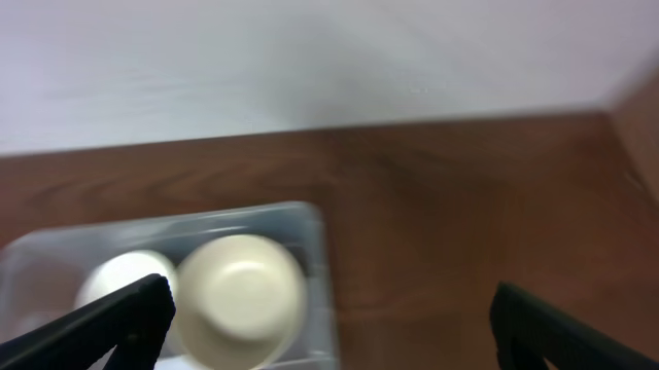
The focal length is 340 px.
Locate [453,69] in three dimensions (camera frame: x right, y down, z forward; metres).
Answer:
(0.204, -0.183, 0.533)

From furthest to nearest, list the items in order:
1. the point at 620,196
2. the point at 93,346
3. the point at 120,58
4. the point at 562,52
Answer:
the point at 620,196
the point at 562,52
the point at 120,58
the point at 93,346

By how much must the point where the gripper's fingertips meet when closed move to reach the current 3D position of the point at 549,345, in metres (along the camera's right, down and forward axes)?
(0.046, -0.001, -0.026)

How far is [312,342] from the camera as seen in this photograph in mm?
483

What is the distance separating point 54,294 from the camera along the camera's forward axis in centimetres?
45.0

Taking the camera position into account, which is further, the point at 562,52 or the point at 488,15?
the point at 562,52

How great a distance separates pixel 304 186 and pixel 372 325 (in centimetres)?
25.5

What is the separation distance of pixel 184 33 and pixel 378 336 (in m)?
0.495

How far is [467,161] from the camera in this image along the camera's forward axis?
621 mm

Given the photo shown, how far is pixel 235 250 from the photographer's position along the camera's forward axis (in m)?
0.450

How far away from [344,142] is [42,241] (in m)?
0.477

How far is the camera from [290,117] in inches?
23.63

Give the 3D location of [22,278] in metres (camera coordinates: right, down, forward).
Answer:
(-0.377, 0.117, 0.411)

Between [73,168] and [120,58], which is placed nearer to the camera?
[120,58]

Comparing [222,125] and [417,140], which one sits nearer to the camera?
[222,125]

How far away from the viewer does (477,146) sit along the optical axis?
25.05 inches

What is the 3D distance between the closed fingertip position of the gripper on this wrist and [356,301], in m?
0.444

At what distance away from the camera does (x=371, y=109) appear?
23.70 inches

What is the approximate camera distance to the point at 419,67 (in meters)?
0.519

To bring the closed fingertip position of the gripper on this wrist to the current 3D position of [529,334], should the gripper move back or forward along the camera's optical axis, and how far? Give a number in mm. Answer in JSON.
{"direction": "back", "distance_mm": 20}

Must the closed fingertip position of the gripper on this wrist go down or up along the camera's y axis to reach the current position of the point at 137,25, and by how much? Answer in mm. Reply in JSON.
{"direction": "up", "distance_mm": 231}

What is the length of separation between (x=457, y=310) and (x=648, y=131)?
48.8cm

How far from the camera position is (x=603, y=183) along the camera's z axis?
1.966 ft

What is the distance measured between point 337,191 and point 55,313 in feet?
1.460

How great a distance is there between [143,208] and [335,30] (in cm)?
43.7

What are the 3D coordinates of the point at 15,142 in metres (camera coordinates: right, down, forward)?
(-0.558, -0.074, 0.595)

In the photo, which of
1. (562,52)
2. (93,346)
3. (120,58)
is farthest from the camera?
(562,52)
